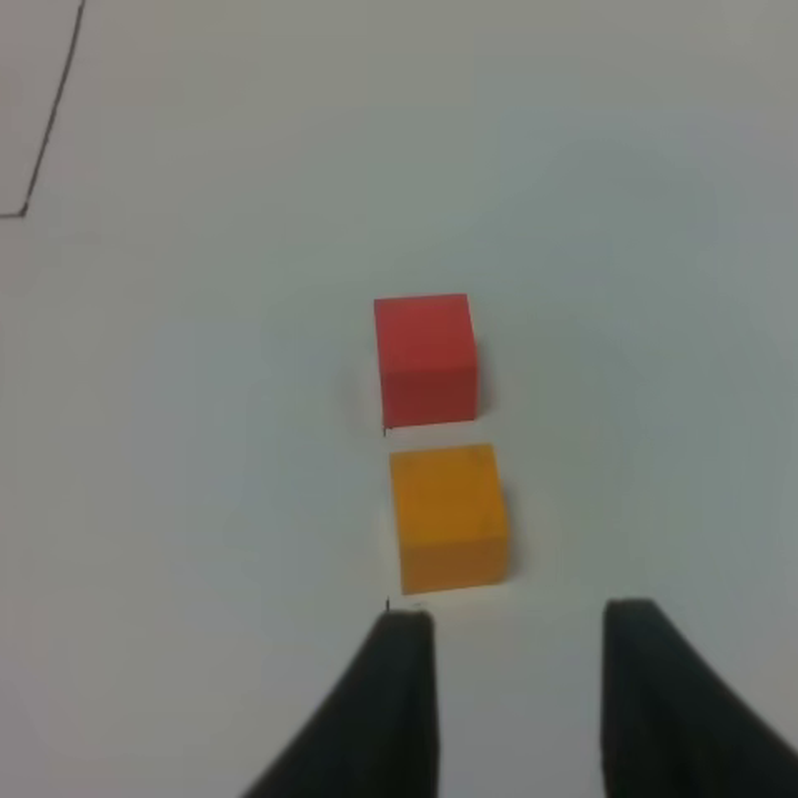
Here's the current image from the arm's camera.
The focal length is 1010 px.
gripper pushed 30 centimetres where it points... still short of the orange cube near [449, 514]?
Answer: no
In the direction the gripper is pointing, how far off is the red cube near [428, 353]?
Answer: Close to 281 millimetres.
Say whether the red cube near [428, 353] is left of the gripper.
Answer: yes
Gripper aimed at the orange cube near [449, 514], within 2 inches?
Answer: no
